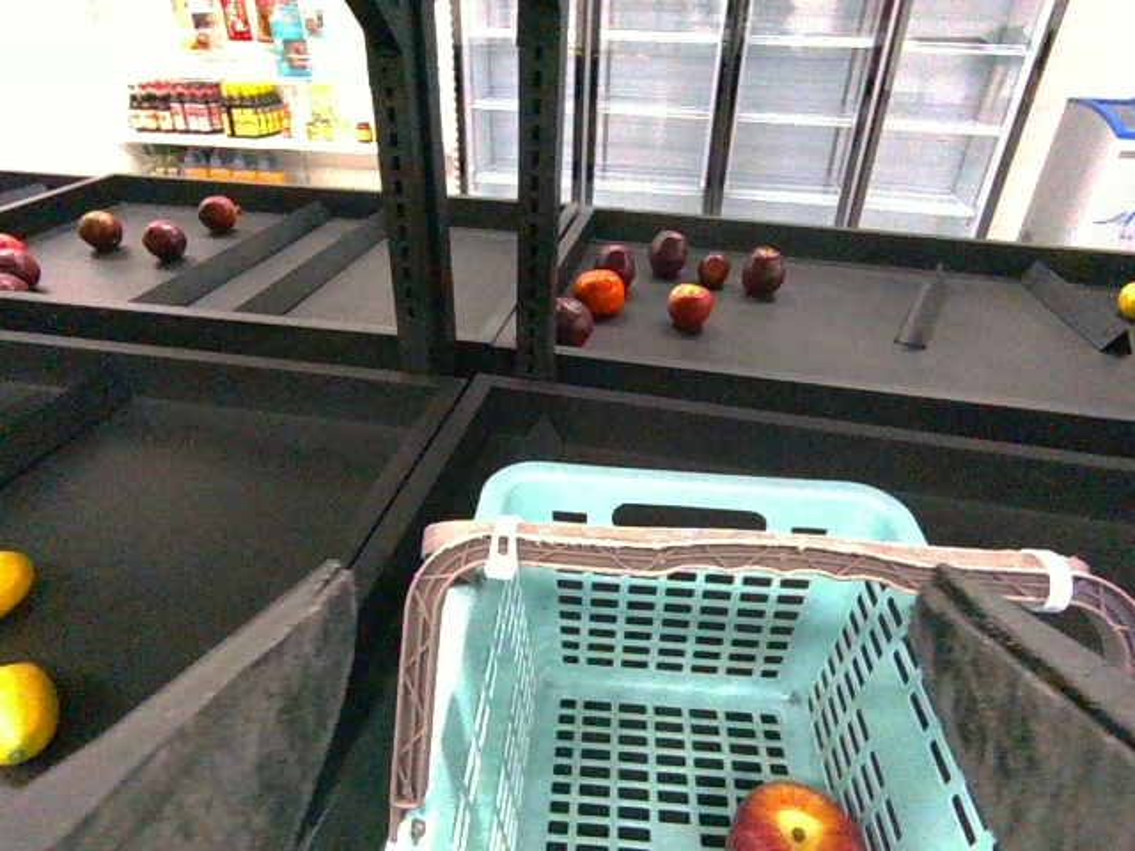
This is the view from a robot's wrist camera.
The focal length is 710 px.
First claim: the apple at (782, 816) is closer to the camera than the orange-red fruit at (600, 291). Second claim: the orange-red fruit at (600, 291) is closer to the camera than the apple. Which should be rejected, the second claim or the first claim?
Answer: the second claim
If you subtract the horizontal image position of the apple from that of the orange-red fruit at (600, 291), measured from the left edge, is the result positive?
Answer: no
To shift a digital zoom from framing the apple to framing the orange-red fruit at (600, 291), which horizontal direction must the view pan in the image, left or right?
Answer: left
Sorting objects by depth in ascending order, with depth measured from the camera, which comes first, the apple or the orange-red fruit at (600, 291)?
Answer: the apple
